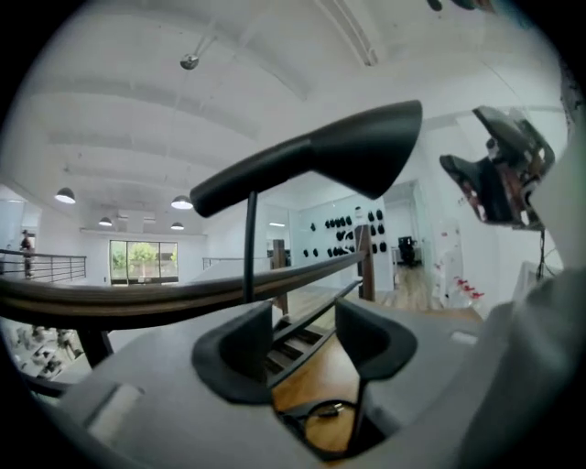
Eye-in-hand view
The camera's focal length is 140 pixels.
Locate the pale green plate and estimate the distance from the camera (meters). I can't see the pale green plate here.
